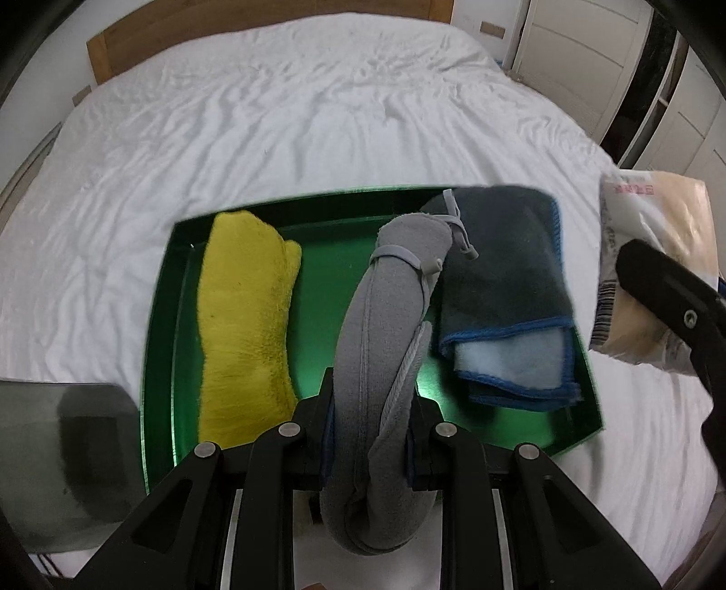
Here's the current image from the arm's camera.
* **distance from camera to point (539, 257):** 15.4 cm.
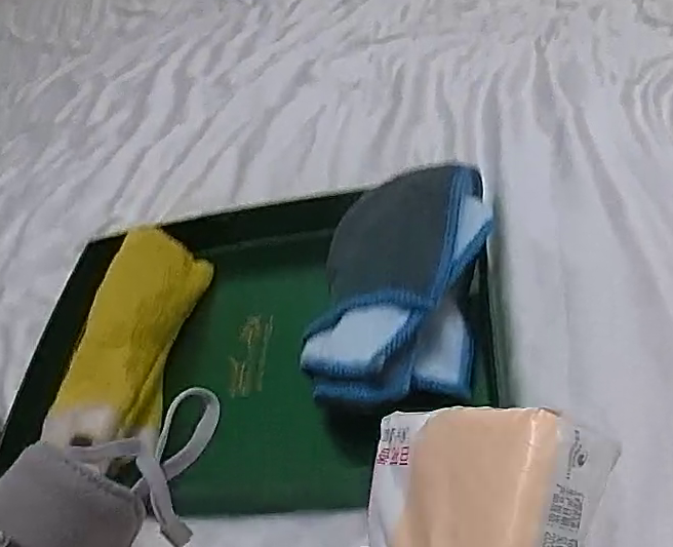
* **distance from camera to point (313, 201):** 50.9 cm.
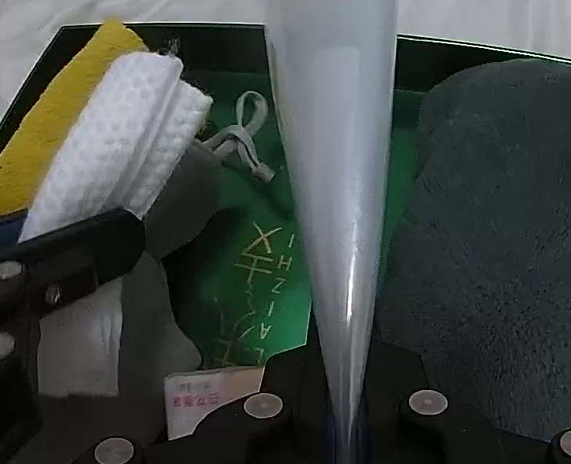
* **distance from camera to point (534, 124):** 13.0 cm.
